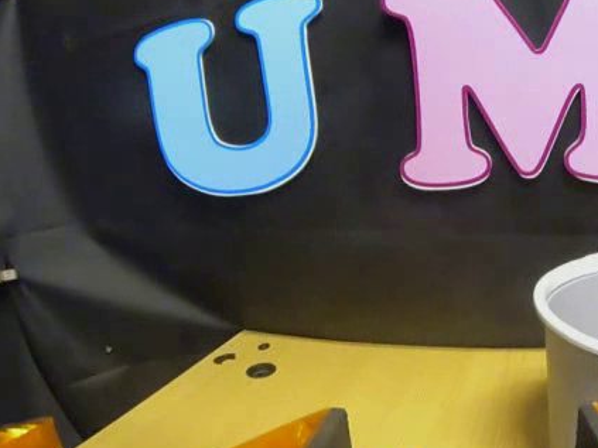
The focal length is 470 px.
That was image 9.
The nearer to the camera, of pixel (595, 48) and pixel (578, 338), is pixel (578, 338).
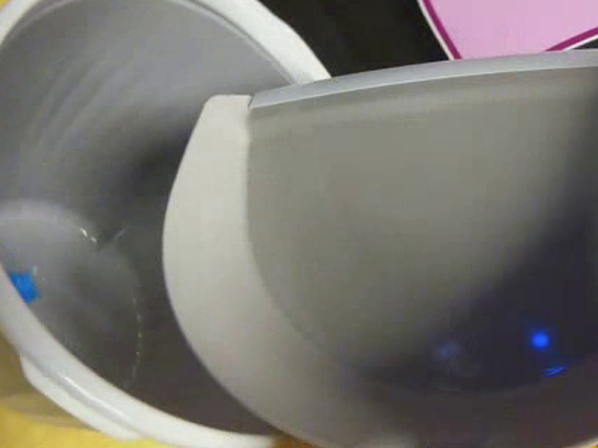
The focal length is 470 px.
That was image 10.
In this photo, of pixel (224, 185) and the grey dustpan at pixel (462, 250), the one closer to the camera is the grey dustpan at pixel (462, 250).
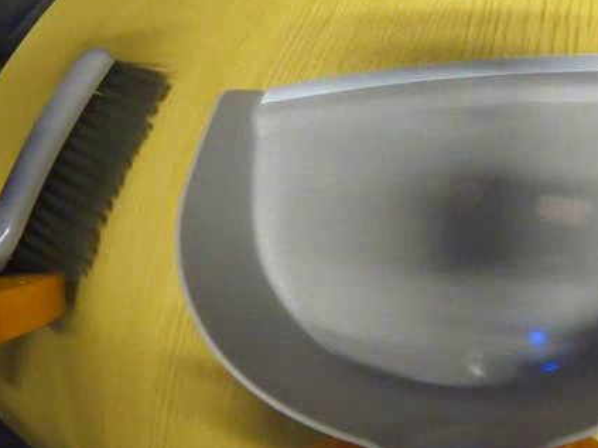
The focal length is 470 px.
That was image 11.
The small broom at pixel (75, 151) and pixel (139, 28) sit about 12.8 centimetres from each other.
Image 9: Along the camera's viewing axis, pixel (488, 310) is 54.7 centimetres out.
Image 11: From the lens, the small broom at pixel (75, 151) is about 22.3 centimetres away.
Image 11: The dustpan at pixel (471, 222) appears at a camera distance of 14.1 centimetres.
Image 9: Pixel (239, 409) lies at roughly 60.3 centimetres from the camera.
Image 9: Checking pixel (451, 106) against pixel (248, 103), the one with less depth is pixel (451, 106).
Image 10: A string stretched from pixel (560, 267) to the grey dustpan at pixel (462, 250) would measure 3.2 centimetres.
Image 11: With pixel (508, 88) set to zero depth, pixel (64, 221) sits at 7.8 centimetres.
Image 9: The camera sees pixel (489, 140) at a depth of 46.5 centimetres.
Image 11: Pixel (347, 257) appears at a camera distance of 15.8 centimetres.
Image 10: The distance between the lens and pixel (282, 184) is 17.1 centimetres.
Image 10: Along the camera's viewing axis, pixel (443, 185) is 14.3 centimetres out.
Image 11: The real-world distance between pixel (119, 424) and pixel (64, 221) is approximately 11.6 centimetres.
